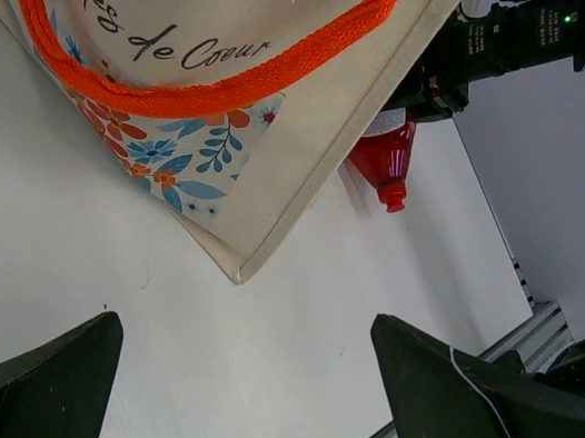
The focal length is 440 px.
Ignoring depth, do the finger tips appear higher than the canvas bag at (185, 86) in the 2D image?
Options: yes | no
no
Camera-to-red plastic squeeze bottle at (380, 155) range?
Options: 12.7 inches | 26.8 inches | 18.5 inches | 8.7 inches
18.5 inches
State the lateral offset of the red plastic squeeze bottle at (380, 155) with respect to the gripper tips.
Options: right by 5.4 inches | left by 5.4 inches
right by 5.4 inches
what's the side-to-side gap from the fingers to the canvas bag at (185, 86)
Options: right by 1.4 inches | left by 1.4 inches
left by 1.4 inches
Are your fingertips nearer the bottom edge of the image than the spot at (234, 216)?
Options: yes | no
yes
